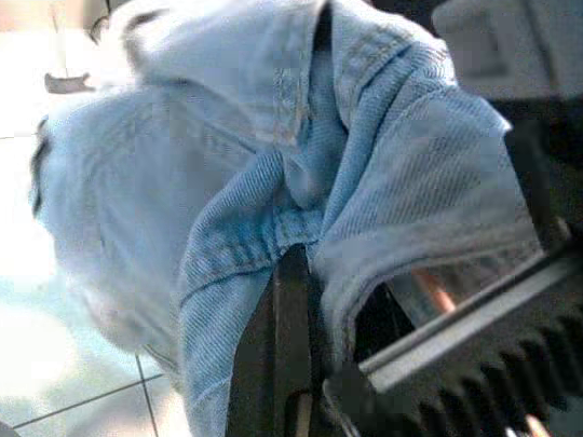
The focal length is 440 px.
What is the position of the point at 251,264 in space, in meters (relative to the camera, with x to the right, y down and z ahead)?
(-0.011, 0.012, 0.114)

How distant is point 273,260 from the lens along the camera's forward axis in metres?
0.113

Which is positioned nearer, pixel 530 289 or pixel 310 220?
pixel 530 289

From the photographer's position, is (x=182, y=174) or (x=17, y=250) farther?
(x=17, y=250)

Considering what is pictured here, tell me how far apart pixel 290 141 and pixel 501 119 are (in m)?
0.050

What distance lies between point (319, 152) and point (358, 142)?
0.016 meters

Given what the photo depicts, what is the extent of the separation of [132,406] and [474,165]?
0.731 m

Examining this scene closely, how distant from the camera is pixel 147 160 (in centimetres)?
14.7

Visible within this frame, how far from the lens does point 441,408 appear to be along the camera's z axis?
62 mm

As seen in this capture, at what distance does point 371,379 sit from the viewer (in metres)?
0.067

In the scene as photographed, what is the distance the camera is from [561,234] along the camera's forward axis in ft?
0.219

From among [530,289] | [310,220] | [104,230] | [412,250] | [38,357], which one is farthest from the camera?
[38,357]

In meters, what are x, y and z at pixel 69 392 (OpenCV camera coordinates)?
(-0.345, 0.270, 0.672)

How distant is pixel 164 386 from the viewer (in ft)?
2.332

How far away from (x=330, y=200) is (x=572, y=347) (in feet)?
0.199

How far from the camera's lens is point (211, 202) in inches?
4.65

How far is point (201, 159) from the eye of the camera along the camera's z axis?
138 millimetres
